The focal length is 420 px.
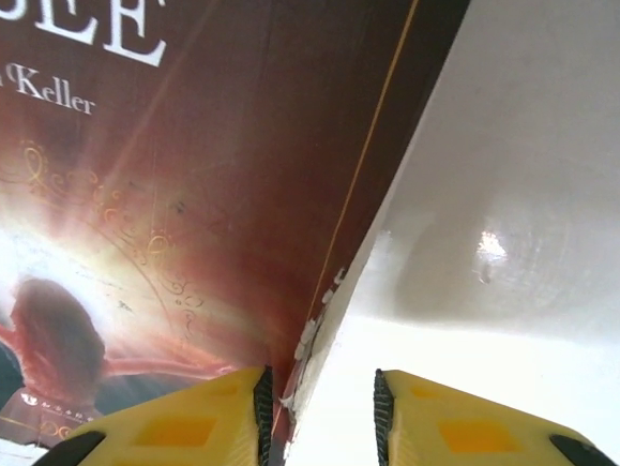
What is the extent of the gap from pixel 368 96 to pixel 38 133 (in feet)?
0.209

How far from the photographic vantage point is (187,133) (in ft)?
0.257

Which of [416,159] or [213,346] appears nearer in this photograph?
[416,159]

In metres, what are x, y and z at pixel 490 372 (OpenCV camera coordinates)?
(0.046, 0.035, 0.105)

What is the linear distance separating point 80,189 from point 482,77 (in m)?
0.080

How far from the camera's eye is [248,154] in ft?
0.259

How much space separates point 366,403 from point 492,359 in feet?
0.124

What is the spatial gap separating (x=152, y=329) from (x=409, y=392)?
6.4 cm

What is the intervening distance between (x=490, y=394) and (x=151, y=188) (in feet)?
0.322

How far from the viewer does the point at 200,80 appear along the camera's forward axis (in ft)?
0.241

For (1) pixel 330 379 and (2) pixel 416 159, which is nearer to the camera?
(2) pixel 416 159

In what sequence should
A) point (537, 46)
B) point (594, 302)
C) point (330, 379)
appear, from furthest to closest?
point (330, 379), point (594, 302), point (537, 46)

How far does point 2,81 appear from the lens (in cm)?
7.8

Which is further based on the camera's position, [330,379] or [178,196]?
[330,379]

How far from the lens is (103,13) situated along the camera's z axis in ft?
0.229

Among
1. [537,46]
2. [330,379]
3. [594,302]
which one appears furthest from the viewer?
[330,379]

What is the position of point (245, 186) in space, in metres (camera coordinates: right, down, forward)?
(-0.012, -0.009, 0.082)

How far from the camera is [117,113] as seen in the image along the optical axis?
0.078 m

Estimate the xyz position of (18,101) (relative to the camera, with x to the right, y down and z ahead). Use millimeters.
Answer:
(-54, -25, 79)

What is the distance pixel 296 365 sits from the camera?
0.105 metres

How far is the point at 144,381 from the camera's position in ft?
0.377

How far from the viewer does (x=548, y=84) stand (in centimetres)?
6.9

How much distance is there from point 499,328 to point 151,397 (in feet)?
0.310
